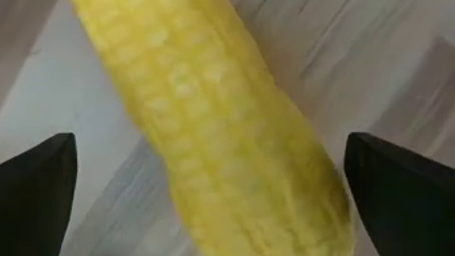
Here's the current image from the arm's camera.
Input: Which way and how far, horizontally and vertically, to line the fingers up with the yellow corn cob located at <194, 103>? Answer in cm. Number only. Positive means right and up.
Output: -0.5, +1.8
